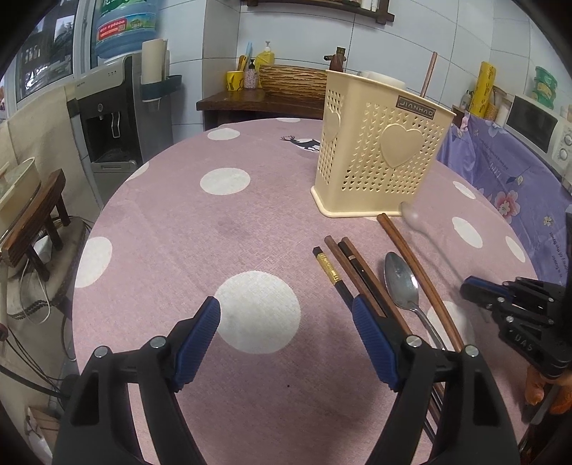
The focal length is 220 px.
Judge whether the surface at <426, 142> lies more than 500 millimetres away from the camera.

no

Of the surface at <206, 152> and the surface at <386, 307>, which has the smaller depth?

surface at <386, 307>

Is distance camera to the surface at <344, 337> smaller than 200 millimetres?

yes

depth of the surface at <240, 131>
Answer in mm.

426

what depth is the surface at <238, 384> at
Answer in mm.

119

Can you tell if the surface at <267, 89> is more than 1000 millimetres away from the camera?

no

